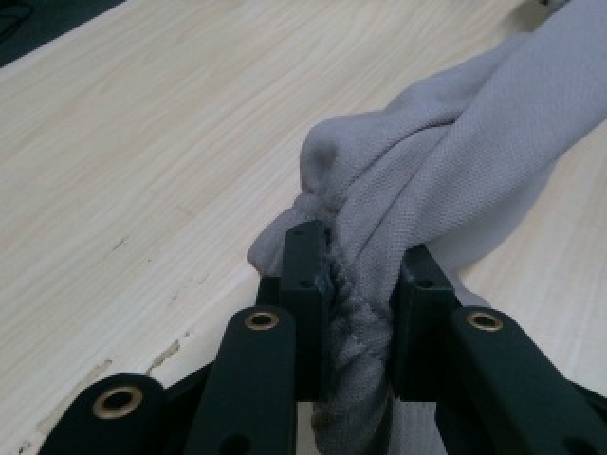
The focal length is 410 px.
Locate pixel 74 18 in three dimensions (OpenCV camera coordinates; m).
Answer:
(-1.012, -0.929, 1.829)

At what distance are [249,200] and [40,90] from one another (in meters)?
0.242

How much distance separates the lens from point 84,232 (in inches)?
11.04

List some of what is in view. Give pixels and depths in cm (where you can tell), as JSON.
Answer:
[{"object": "wooden table", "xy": [80, 162], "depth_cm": 31.9}, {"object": "bunched fabric", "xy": [422, 179]}]

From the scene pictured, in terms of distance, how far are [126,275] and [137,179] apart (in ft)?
0.268

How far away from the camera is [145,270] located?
261mm

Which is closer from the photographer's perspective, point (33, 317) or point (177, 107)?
point (33, 317)

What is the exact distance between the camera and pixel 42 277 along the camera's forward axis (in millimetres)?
262

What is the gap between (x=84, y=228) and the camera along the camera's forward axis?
28.2 cm

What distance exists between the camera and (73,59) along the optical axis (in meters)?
0.401

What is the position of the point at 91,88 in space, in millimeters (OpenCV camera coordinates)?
(-191, -126, 373)

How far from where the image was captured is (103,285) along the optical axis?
0.843 feet

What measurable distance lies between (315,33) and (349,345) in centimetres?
38.7

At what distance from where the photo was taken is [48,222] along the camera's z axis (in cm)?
28.7

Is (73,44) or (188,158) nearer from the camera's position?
(188,158)

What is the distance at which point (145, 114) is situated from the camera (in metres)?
0.348

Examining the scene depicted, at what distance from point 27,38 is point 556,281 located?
217.5 cm

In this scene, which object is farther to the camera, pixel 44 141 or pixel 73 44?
pixel 73 44
